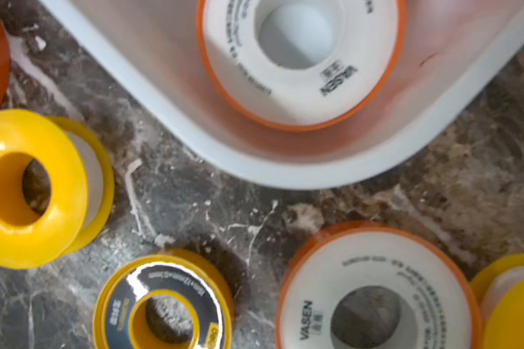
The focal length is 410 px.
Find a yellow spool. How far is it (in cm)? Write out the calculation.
Location: (21, 239)
Edges: (17, 268), (42, 116)
Size in pixels = sqrt((42 - 17)**2 + (268 - 116)**2) = 154 px
True size ~ 5.6 cm
Depth = focal length * true size / size in pixels = 410 * 5.6 / 154 = 14.9 cm
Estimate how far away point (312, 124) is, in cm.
14.5
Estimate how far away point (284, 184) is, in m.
0.108
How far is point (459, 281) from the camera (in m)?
0.146
